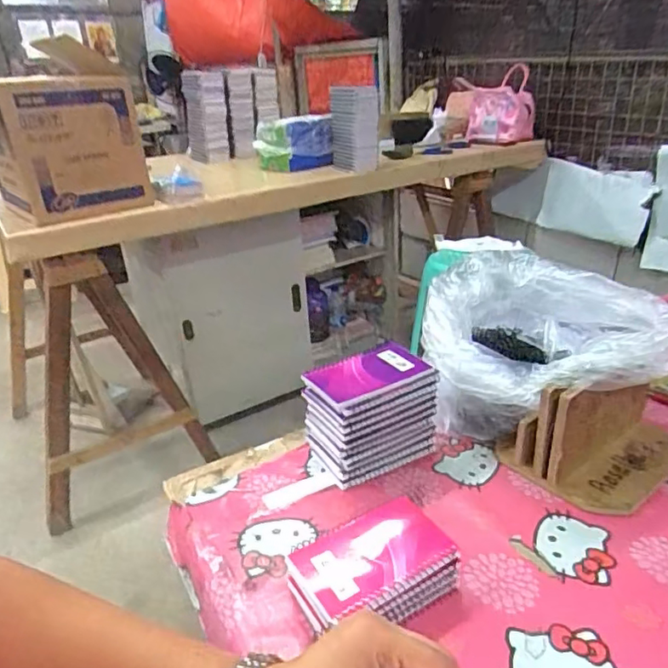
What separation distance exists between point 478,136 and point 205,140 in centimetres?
102.2

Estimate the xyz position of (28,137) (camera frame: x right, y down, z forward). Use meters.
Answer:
(-0.659, -0.424, 1.256)

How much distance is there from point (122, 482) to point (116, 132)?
3.315 feet

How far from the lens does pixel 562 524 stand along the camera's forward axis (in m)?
0.56

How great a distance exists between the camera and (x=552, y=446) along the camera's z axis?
59.5 centimetres

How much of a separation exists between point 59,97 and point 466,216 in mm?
1658

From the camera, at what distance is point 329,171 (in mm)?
1694

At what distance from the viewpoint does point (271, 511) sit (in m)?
0.60

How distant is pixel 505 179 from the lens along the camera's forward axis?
217.7 cm

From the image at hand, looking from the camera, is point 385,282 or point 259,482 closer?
point 259,482

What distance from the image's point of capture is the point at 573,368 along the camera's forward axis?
0.58 meters

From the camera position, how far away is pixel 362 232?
212.9 centimetres

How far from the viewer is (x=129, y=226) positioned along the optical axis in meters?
1.41

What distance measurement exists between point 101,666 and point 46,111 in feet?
4.12

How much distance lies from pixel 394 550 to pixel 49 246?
3.784 ft

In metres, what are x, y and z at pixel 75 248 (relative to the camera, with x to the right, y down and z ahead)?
(-0.611, -0.200, 1.360)

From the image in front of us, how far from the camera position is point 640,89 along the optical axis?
178.2cm

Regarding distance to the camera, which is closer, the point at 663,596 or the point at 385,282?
the point at 663,596

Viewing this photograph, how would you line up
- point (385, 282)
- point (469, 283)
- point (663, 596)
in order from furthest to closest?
point (385, 282) → point (469, 283) → point (663, 596)

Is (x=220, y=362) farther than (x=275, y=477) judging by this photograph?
Yes

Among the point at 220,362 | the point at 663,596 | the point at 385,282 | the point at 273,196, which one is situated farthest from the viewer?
the point at 385,282

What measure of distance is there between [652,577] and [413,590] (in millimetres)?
227

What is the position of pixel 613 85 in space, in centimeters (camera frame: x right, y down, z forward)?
(94.4, -83.5, 188.1)
